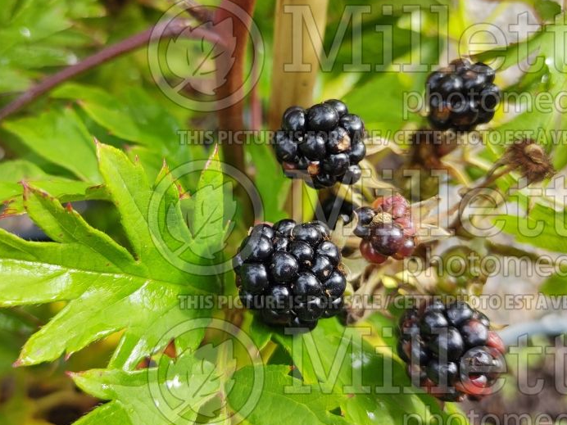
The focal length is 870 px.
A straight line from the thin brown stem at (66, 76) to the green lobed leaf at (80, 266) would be 64 mm long.
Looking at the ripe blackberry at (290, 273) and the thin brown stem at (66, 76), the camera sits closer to the ripe blackberry.
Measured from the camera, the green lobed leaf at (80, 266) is 159 mm away.
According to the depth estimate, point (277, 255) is 157 mm from the camera.
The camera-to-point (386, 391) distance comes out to 175 mm.
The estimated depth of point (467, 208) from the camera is 177 mm.
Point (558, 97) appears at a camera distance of 186 mm.
